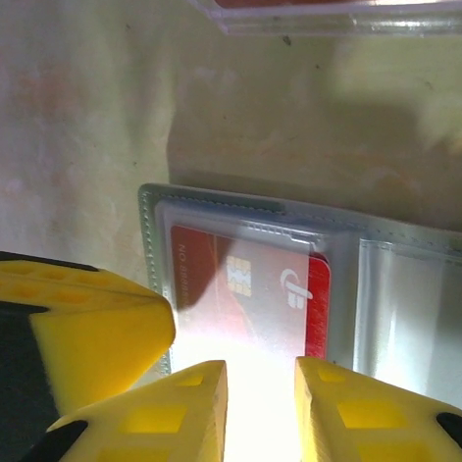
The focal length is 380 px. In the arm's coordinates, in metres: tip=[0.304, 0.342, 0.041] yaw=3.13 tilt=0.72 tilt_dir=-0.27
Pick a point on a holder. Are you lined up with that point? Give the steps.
Holder: pixel (379, 16)
Where the gripper would land if lowered vertically: (292, 352)
Offset right in the image: about 0.015 m
Offset up in the image: about 0.081 m
Image right, in the arm's axes = (cos(yaw), sin(yaw)) = (cos(3.13), sin(3.13)) = (-1.000, 0.012)
Image up, in the arm's axes = (-sin(yaw), cos(yaw)) = (-0.012, -1.000)
Move = offset right * image right + offset up * image up = 0.015 * (-1.000, 0.012) + 0.081 * (-0.012, -1.000) = (-0.016, -0.081) m
Target = tip + move = (0.304, 0.342) + (-0.016, -0.081) = (0.288, 0.261) m
Length of the move = sqrt((-0.016)^2 + (-0.081)^2) = 0.083 m
Lined up (within 0.02 m)? 0.083 >= 0.02, so no
